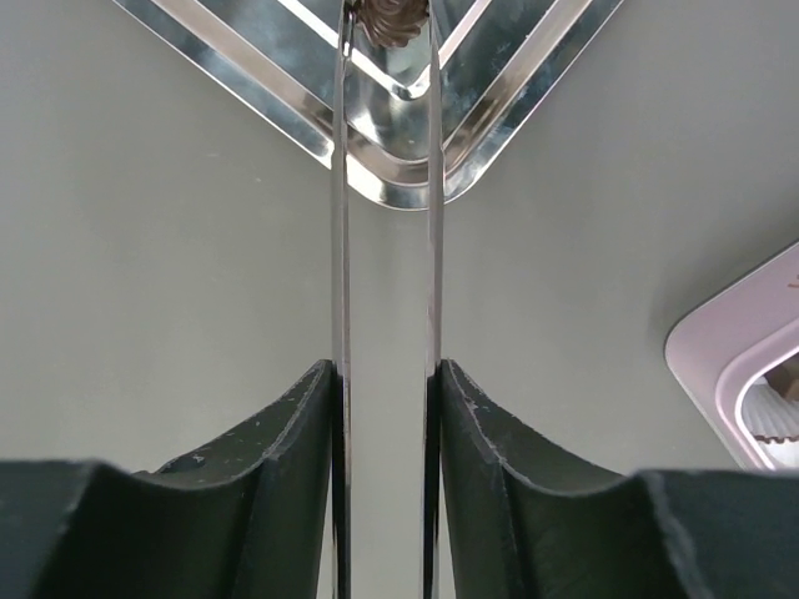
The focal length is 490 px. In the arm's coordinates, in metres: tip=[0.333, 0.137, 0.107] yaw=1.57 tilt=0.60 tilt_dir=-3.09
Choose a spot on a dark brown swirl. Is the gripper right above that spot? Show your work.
Dark brown swirl: at (390, 24)
Where the gripper would land: (397, 293)
Gap right in the picture ≈ -0.003 m
Gap up in the picture ≈ 0.115 m
Picture right, in the arm's axes = (cos(yaw), sin(yaw)) = (cos(1.57), sin(1.57)) = (0.001, 1.000)
Picture up, in the arm's axes = (-sin(yaw), cos(yaw)) = (-1.000, 0.001)
Move = gap right × picture right + gap up × picture up = -0.003 × (0.001, 1.000) + 0.115 × (-1.000, 0.001) = (-0.115, -0.003) m
New position = tip + move = (0.333, 0.137) + (-0.115, -0.003) = (0.218, 0.134) m
Distance to move = √((-0.115)² + (-0.003)²) = 0.115 m
Lined up (within 0.02 m)? 0.115 ≥ 0.02, so no
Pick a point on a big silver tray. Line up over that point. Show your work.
Big silver tray: at (267, 49)
Where the gripper would land: (397, 293)
Gap right in the picture ≈ -0.054 m
Gap up in the picture ≈ 0.107 m
Picture right, in the arm's axes = (cos(yaw), sin(yaw)) = (cos(1.57), sin(1.57)) = (0.001, 1.000)
Picture up, in the arm's axes = (-sin(yaw), cos(yaw)) = (-1.000, 0.001)
Move = gap right × picture right + gap up × picture up = -0.054 × (0.001, 1.000) + 0.107 × (-1.000, 0.001) = (-0.107, -0.054) m
New position = tip + move = (0.333, 0.137) + (-0.107, -0.054) = (0.226, 0.083) m
Distance to move = √((-0.107)² + (-0.054)²) = 0.120 m
Lined up to begin with (within 0.02 m)? 0.120 ≥ 0.02, so no
